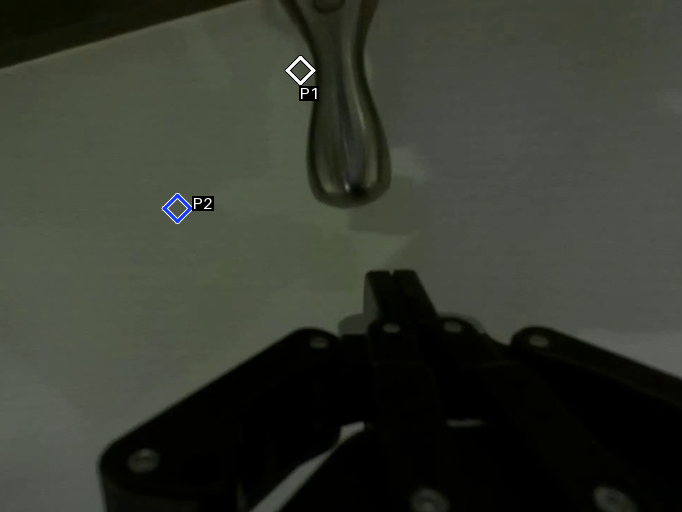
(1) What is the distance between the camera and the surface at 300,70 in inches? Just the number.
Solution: 11.7
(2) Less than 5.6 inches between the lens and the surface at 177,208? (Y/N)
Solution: N
